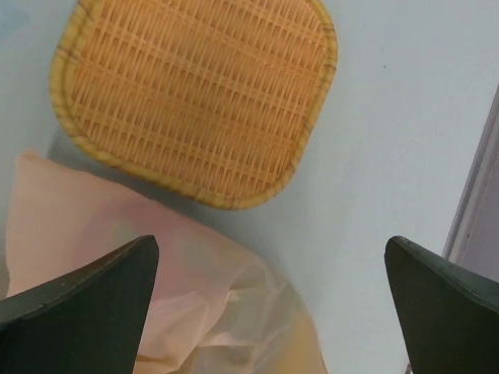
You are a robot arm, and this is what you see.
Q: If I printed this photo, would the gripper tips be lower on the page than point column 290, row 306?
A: No.
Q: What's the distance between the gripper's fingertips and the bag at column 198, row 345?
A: The gap is 0.108m.
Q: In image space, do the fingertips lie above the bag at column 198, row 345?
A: Yes.
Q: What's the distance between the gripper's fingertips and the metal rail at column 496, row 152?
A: The gap is 0.428m.
